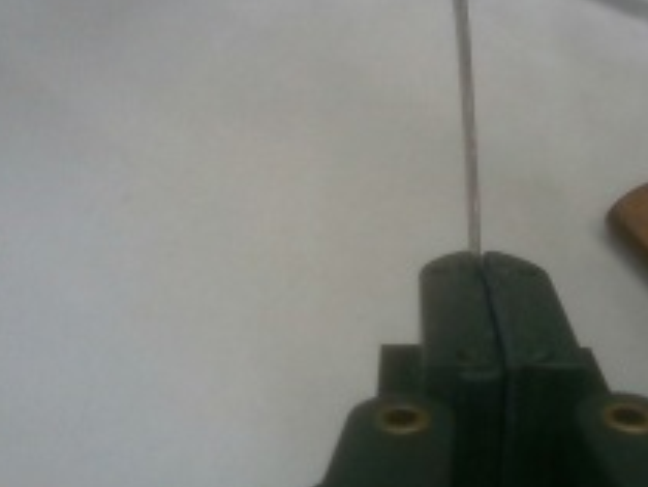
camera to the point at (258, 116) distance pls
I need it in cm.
21.0cm.

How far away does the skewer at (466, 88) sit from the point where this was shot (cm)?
19.5cm.

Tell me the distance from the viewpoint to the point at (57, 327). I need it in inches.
7.6in.

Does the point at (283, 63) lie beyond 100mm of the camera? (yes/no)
Yes.

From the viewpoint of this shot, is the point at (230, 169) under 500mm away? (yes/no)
Yes.

